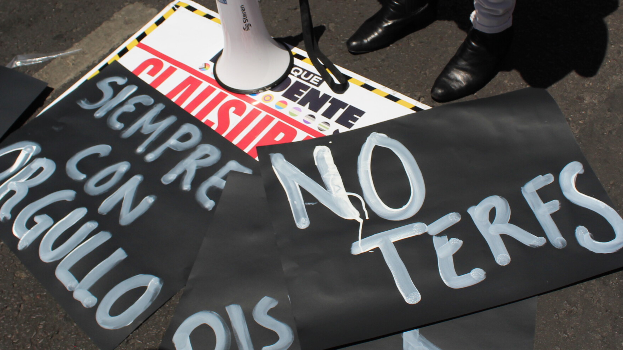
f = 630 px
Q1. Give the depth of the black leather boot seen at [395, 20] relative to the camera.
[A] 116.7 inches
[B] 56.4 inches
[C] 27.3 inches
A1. [B] 56.4 inches

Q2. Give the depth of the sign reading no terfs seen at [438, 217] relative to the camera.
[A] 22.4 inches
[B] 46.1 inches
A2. [B] 46.1 inches

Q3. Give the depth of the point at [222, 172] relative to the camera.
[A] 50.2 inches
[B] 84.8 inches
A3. [A] 50.2 inches

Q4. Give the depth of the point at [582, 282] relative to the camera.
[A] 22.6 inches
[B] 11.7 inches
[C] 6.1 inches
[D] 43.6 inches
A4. [D] 43.6 inches

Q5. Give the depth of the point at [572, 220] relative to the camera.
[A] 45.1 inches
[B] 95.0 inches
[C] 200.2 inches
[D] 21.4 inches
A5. [A] 45.1 inches

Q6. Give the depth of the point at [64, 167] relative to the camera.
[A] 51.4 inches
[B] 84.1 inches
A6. [A] 51.4 inches

